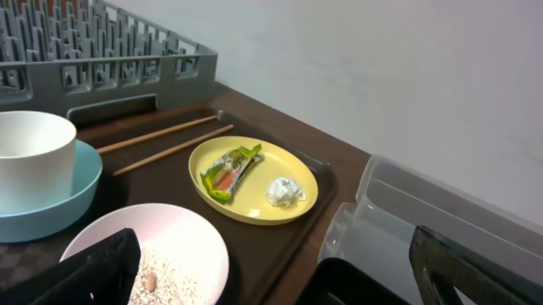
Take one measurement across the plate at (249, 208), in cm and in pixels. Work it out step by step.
True span: about 18.2 cm
Opposite edges: (189, 160), (315, 202)
Apparent span = sqrt((315 - 189)^2 + (202 - 160)^2) = 133 px
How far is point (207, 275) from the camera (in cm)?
23.6
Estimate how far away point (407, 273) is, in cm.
28.3
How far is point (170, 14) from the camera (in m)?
0.737
